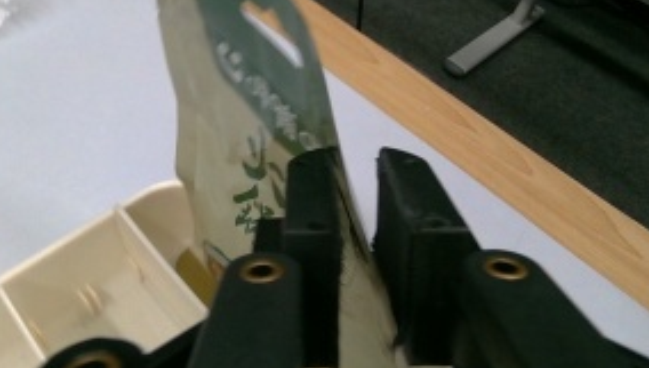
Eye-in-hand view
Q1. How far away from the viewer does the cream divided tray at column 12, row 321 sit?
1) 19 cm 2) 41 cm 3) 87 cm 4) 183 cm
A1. 1)

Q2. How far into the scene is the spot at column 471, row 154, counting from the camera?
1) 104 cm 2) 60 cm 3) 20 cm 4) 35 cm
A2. 4)

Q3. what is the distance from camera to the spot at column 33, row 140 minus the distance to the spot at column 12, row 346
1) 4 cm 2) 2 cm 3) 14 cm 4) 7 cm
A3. 4)

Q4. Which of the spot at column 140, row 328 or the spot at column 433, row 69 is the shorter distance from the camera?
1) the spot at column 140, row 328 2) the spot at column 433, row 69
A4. 1)

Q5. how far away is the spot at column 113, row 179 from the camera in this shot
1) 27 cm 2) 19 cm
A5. 1)

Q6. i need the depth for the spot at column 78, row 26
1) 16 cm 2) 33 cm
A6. 2)

